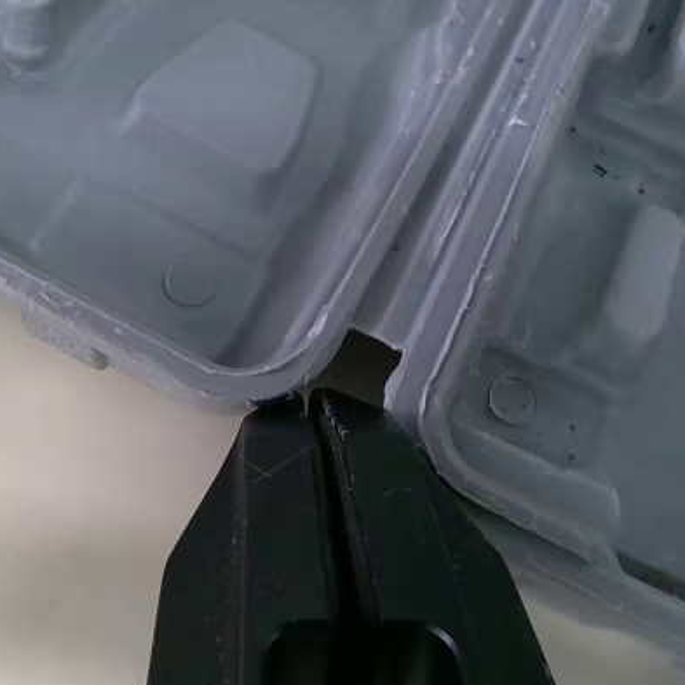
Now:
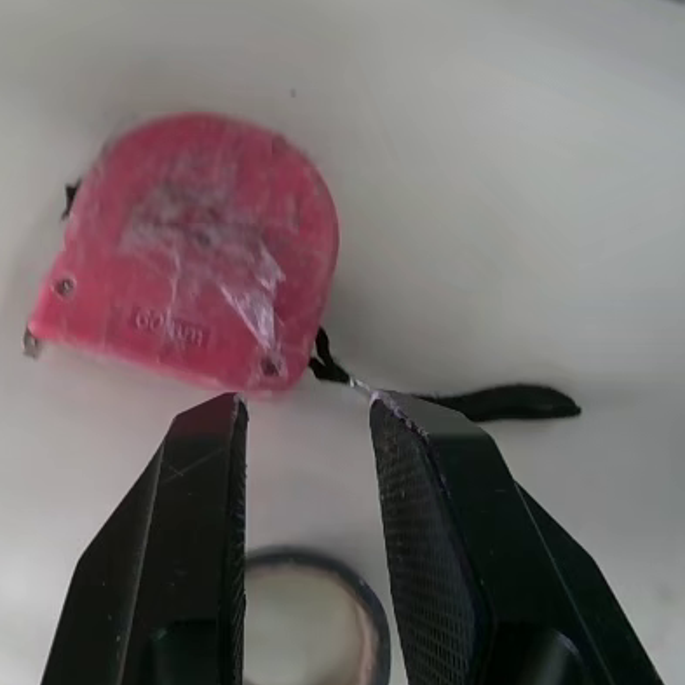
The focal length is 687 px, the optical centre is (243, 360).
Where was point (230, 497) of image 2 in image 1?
on the gripper
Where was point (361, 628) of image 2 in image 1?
out of view
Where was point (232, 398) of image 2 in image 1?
on the gripper
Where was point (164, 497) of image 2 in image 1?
on the gripper
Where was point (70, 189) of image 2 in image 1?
out of view
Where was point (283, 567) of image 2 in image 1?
out of view
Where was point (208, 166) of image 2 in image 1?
out of view
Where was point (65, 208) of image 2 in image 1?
out of view
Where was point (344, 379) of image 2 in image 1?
out of view
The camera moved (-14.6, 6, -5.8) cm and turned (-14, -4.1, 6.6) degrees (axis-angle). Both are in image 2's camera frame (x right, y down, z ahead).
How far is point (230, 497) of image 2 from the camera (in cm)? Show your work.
Match in image 1: it moves with the camera, so can't triangulate
Depth by eye ~ 7.0 cm
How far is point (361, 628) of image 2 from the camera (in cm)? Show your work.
Match in image 1: out of view, so can't triangulate
Depth by eye ~ 14.2 cm
